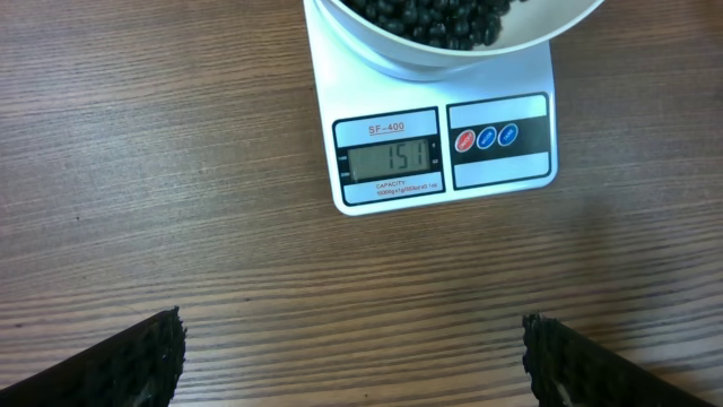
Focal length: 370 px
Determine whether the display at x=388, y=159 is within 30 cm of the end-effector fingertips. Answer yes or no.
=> yes
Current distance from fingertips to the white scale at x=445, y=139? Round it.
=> roughly 17 cm
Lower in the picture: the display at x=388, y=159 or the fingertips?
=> the fingertips
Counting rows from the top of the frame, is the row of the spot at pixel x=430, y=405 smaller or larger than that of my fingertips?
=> larger
